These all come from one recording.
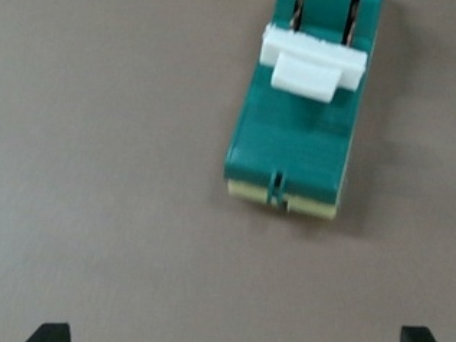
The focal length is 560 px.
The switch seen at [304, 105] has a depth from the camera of 8.2 inches.
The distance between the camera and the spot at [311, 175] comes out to 7.8 inches.
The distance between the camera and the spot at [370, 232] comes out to 8.6 inches.
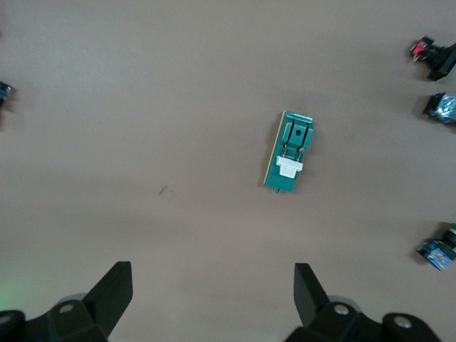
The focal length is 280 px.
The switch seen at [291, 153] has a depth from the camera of 16.4 inches.
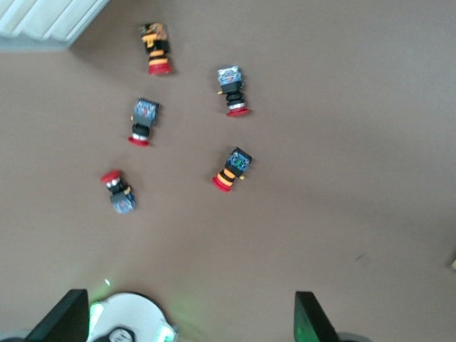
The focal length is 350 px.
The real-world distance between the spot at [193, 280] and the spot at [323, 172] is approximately 13.5 inches.
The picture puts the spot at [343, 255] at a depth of 26.8 inches.
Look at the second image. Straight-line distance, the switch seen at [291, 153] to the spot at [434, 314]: 15.8 inches.
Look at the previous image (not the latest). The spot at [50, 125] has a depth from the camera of 17.5 inches.
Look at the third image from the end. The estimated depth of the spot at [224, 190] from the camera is 9.1 inches.
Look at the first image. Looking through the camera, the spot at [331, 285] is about 8.3 inches away.
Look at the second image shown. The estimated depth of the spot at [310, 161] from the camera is 17.9 inches.
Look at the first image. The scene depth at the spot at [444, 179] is 8.9 inches.
